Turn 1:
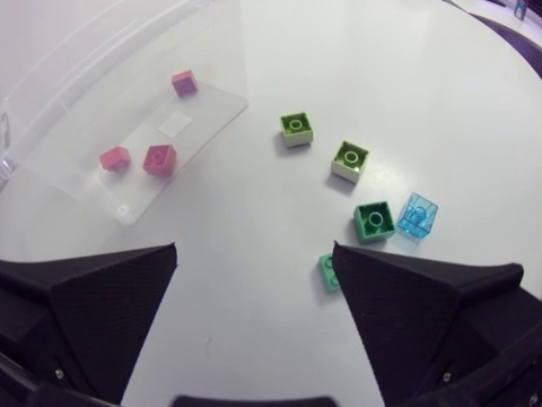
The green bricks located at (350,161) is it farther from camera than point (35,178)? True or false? False
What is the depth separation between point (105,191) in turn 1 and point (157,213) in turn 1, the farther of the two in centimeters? 6.6 centimeters more distance.
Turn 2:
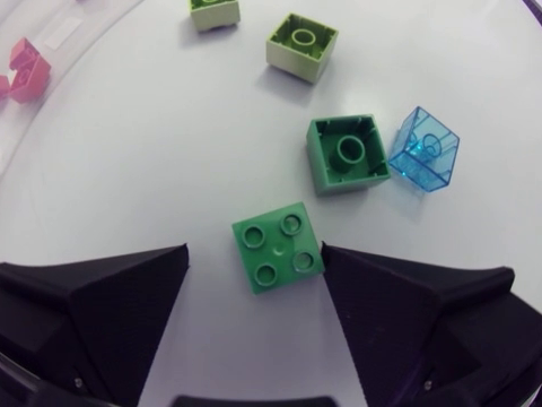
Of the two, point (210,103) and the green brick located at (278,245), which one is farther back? Point (210,103) is further.
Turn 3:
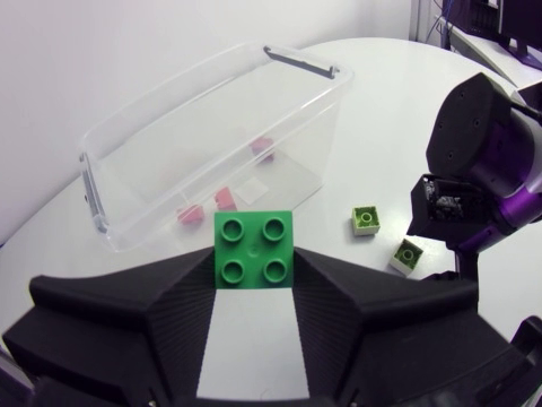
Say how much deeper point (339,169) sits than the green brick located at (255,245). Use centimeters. Around 28.3 centimeters, I think.
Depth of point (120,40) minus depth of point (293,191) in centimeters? 5.5 centimeters farther.
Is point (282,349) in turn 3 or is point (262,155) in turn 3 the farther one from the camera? Point (282,349) in turn 3 is more distant.
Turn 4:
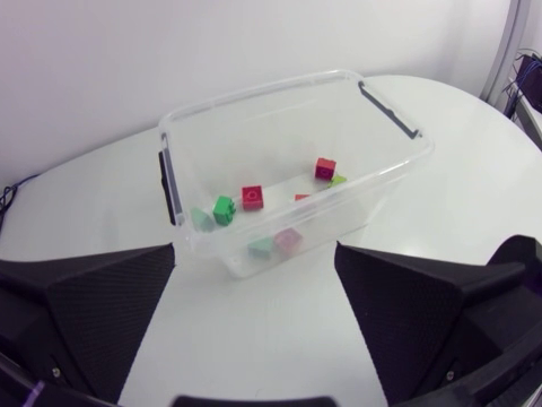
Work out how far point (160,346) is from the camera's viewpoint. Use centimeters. About 28.7 centimeters from the camera.
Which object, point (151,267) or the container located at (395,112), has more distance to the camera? I think the container located at (395,112).
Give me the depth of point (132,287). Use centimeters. Looks like 7.0 centimeters.
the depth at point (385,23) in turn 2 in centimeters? The depth is 15.0 centimeters.
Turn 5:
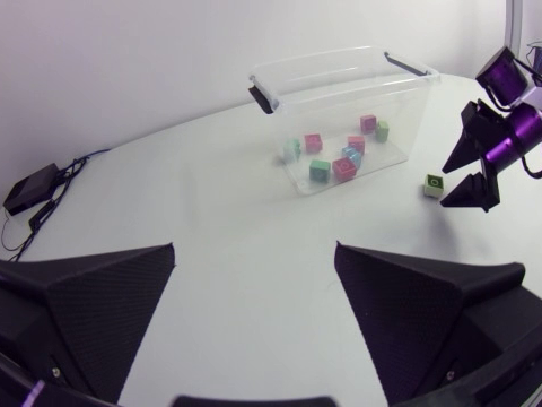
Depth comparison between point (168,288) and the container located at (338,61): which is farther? The container located at (338,61) is further.
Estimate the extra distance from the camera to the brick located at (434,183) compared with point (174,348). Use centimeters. Estimated 9.8 centimeters.
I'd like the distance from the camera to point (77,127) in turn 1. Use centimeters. The camera is 14.1 centimeters from point (77,127) in turn 1.
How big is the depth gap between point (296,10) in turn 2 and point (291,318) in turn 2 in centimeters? 3.2 centimeters.
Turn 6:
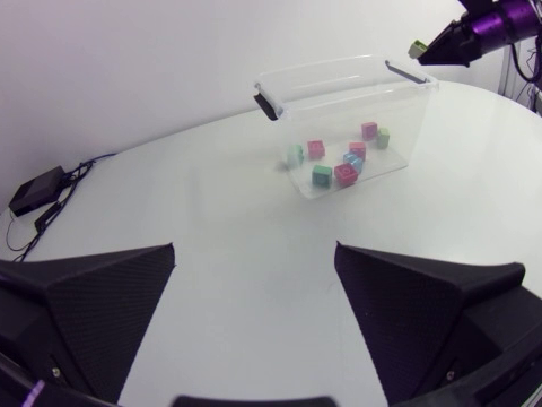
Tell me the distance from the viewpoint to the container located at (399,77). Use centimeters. The camera is 40.6 centimeters from the container located at (399,77).
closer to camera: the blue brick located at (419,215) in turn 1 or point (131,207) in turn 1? It looks like the blue brick located at (419,215) in turn 1 is nearer.
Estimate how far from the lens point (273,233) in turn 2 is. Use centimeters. I'd estimate 10.4 centimeters.
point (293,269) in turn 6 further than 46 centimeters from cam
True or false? False
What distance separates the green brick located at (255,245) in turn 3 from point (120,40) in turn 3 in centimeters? They're about 52.1 centimeters apart.
